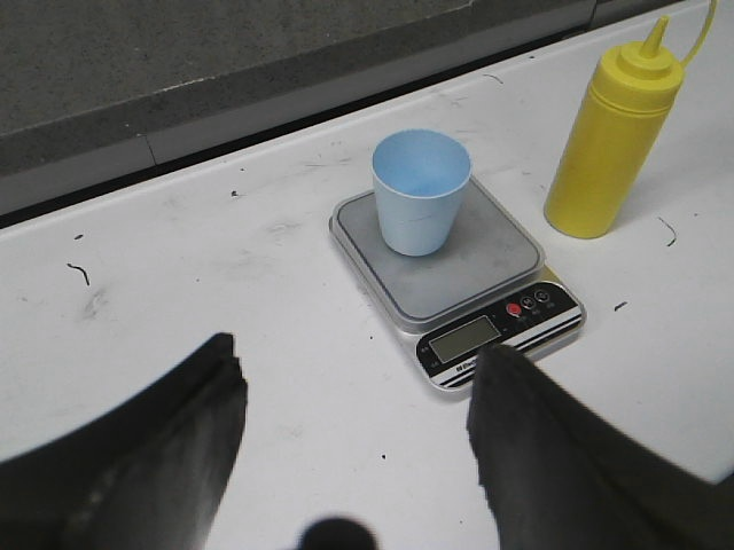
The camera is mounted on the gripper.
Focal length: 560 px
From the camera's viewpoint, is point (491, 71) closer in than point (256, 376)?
nope
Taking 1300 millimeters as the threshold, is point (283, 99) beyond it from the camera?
nope
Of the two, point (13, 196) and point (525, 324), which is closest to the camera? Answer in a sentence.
Point (525, 324) is the nearer one.
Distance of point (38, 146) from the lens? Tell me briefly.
Estimated at 494 millimeters.
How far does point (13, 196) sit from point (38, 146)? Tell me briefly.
Roughly 65 millimeters in a straight line.
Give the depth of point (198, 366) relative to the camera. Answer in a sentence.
Point (198, 366) sits about 99 millimeters away.
